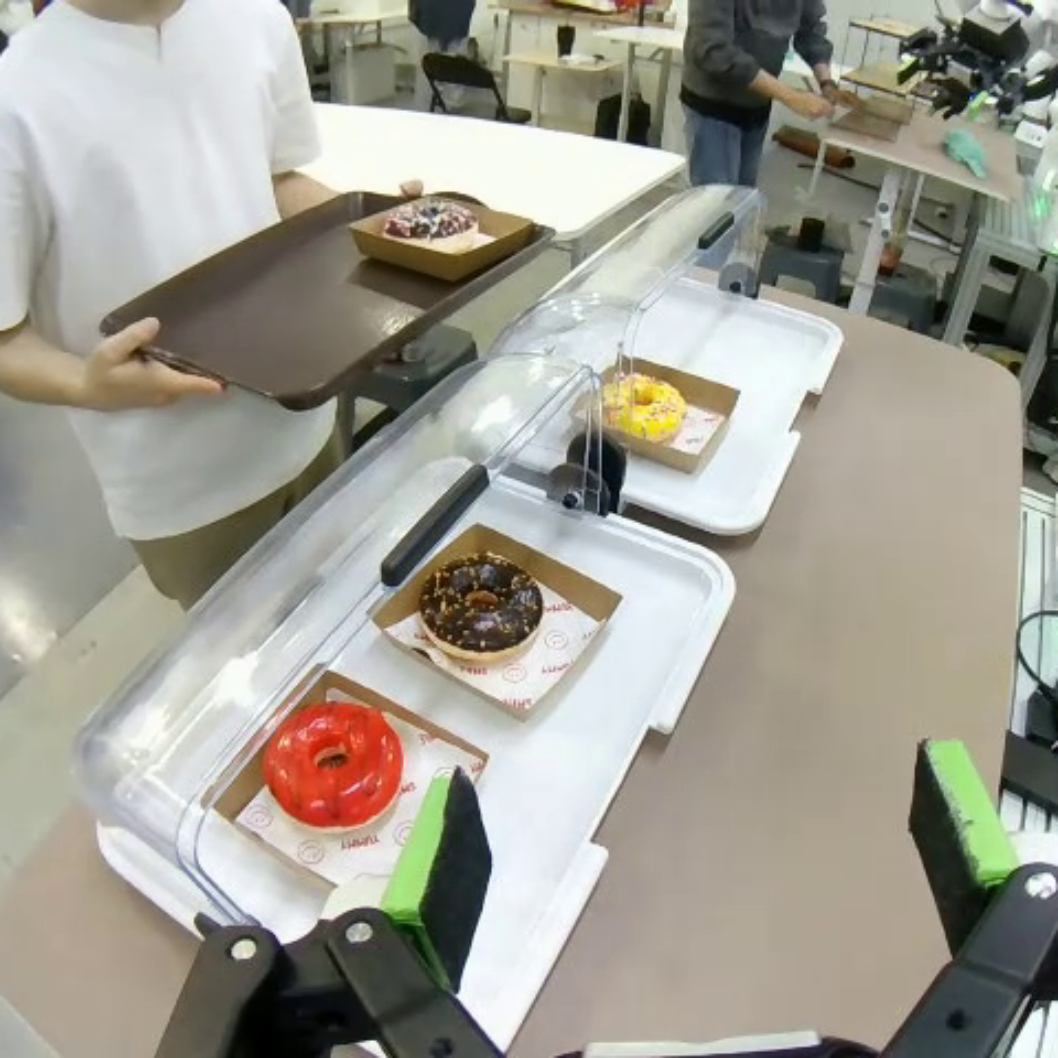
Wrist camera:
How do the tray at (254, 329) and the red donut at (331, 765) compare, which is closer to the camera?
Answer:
red donut
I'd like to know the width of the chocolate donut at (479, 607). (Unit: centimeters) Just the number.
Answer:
8.8
